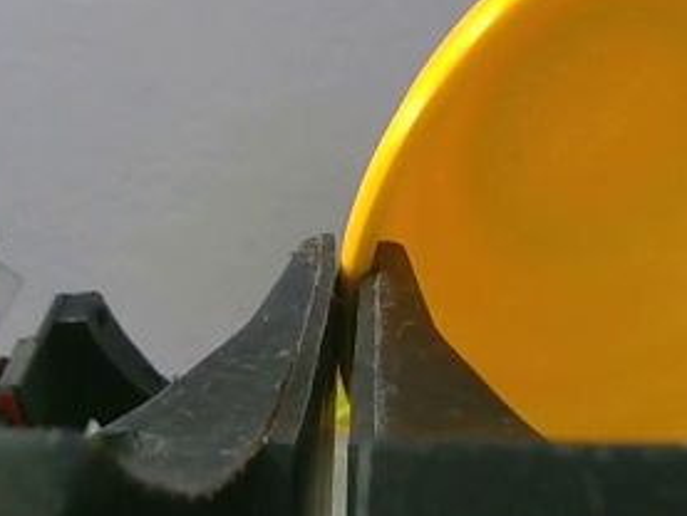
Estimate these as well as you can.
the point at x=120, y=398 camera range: 39cm
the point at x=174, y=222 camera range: 73cm
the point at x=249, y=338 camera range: 10cm
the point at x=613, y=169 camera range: 17cm
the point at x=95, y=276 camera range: 74cm
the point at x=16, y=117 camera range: 66cm
